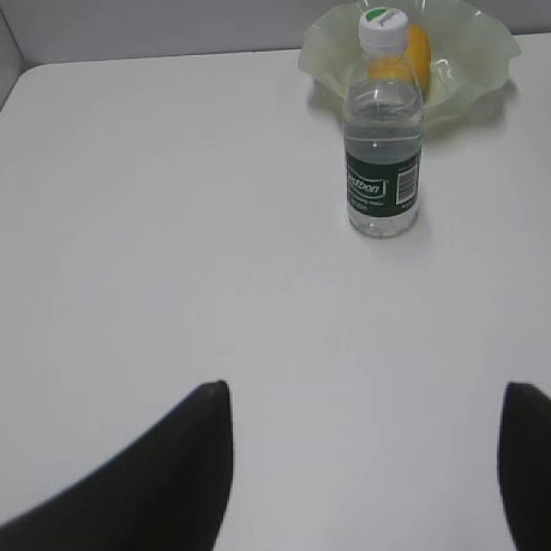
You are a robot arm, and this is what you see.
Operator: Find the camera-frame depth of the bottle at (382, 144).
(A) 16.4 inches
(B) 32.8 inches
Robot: A
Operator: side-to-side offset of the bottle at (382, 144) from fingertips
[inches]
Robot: 0.7 inches to the right
